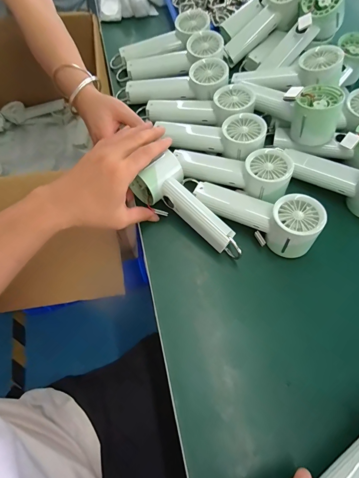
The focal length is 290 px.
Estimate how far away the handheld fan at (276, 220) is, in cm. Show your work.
Edges: (193, 195), (326, 213)
Actual span ≈ 18.2 cm
Apparent span = √((326 − 193)² + (213 − 195)²) = 134 px
Distance from the camera = focal length × actual span / apparent span = 290 × 18.2 / 134 = 39.4 cm
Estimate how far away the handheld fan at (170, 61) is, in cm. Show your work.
Edges: (120, 82), (223, 39)
Actual span ≈ 20.0 cm
Apparent span = √((223 − 120)² + (82 − 39)²) = 112 px
Distance from the camera = focal length × actual span / apparent span = 290 × 20.0 / 112 = 51.8 cm
